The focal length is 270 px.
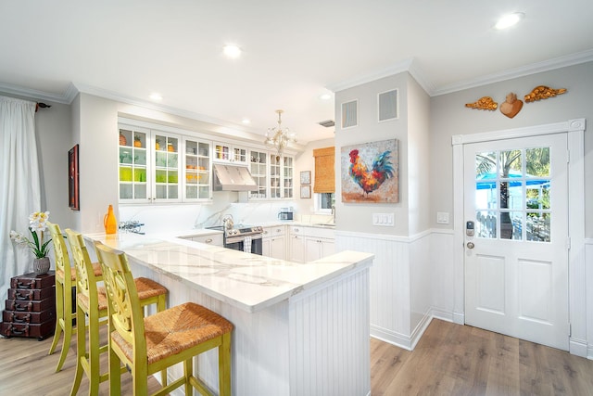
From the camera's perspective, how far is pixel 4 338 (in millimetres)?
2742

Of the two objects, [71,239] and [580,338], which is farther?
[580,338]

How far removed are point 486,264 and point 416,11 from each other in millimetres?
2500

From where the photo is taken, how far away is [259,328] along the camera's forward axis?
1.30 metres

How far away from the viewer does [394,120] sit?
8.45 ft

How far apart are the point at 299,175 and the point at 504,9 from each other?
175 inches

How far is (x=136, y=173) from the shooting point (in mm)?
3629

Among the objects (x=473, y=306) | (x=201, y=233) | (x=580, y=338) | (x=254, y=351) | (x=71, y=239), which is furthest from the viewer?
(x=201, y=233)

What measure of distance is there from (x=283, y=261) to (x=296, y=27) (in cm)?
162

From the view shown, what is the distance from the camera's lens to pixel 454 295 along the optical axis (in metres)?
3.02

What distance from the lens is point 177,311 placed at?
1.53 metres

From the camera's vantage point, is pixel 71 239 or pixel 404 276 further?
pixel 404 276

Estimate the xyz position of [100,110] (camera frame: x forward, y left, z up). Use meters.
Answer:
(3.03, 2.17, 0.96)

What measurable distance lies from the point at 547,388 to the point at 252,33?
3357 millimetres

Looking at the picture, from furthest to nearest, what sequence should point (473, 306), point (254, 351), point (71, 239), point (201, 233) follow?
point (201, 233)
point (473, 306)
point (71, 239)
point (254, 351)

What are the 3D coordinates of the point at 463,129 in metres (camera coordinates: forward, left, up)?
(2.97, -1.81, 0.74)

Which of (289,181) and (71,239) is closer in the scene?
(71,239)

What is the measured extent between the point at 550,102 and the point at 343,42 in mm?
2026

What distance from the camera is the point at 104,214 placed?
3.04 meters

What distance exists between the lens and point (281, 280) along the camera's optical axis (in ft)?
4.27

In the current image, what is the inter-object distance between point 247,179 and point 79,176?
7.83ft

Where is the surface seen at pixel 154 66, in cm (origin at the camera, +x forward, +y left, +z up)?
(250, 130, 120)

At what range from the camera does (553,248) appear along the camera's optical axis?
99.3 inches
